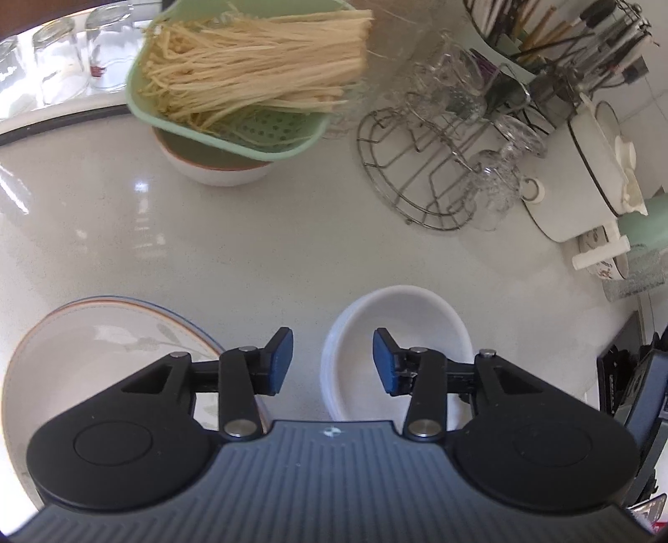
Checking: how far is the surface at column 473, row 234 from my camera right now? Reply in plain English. About 0.348m.
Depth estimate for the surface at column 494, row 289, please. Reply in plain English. I'd say 0.336m.
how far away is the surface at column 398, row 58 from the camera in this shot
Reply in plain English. Around 0.256m.
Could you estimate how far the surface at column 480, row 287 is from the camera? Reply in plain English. It's about 0.327m away.
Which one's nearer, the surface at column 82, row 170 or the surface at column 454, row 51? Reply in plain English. The nearer one is the surface at column 82, row 170.
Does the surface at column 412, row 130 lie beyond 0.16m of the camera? Yes
